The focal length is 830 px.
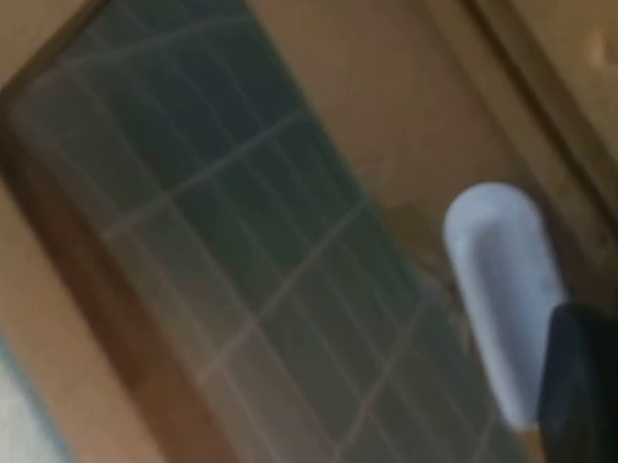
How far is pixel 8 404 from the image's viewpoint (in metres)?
0.23

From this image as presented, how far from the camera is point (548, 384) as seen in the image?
0.12 m

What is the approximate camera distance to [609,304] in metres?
0.13

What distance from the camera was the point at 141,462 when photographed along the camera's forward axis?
211mm
